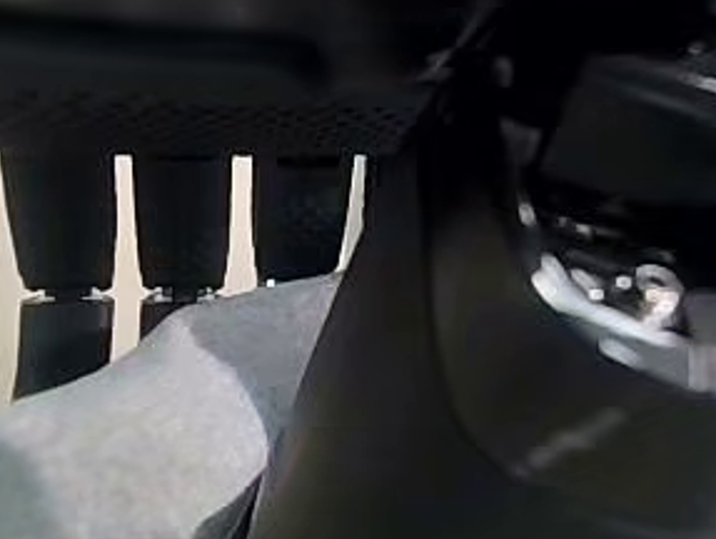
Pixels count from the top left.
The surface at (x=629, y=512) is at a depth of 3 in.
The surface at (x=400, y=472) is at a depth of 3 in.
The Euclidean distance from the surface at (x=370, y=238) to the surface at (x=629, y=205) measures 1 in.
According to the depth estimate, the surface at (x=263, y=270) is 5 in from the camera.
